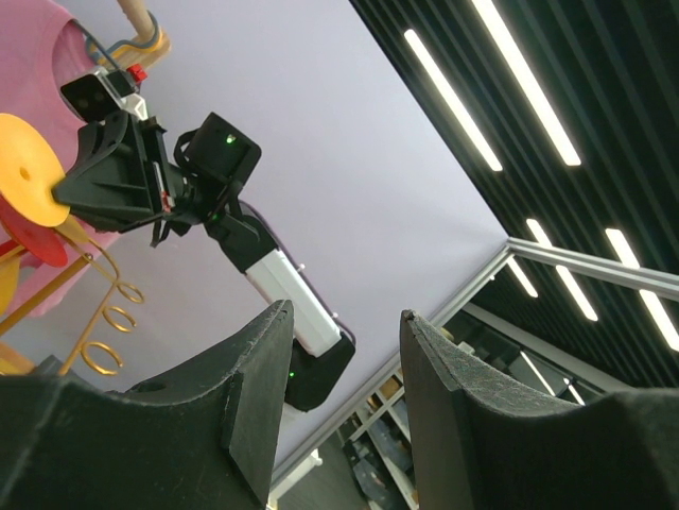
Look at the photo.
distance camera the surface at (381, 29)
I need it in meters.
It's roughly 3.115 m from the lens.
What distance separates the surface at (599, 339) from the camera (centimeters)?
I'd estimate 386.3 cm.
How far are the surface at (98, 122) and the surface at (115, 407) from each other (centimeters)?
I get 44.8 cm.
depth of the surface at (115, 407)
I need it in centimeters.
4.3 cm from the camera.
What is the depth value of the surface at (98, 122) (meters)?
0.403 m from the camera.
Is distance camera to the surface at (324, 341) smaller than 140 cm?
yes
